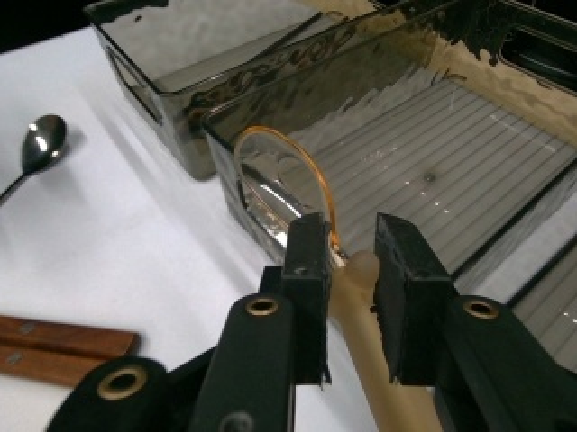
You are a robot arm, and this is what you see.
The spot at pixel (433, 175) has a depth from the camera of 281mm.
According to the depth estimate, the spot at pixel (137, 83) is 268mm from the camera.
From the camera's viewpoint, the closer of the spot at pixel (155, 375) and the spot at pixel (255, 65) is the spot at pixel (155, 375).
